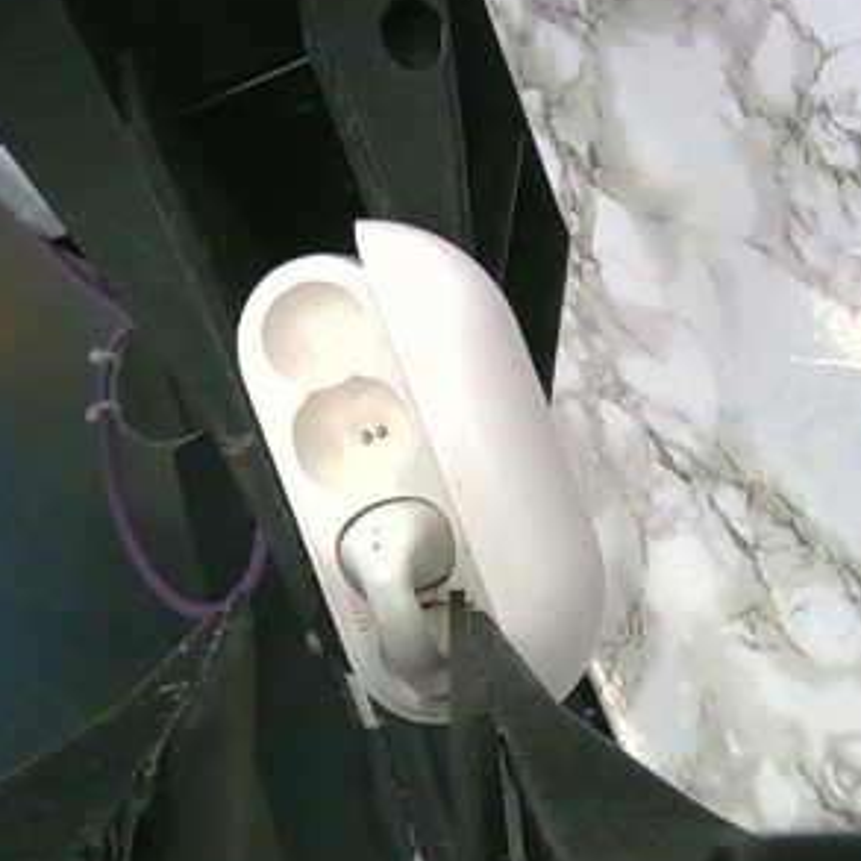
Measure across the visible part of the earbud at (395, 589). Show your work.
True span ≈ 2.3 cm
Opposite edges: (395, 501), (395, 674)
Apparent span = 674 - 501 = 173 px
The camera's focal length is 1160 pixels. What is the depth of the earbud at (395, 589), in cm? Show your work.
Depth = focal length * true span / apparent span = 1160 * 2.3 / 173 = 15.4 cm
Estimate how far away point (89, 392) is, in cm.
65.4
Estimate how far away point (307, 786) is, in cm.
51.6
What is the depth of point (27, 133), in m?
0.159
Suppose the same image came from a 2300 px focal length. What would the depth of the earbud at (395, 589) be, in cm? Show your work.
Depth = focal length * true span / apparent span = 2300 * 2.3 / 173 = 30.6 cm
